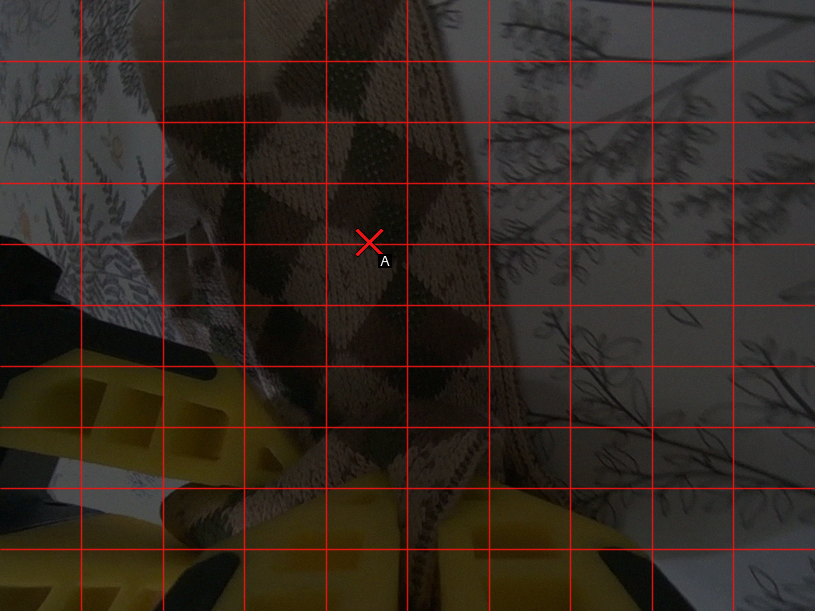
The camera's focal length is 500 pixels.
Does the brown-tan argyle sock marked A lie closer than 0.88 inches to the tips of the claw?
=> no
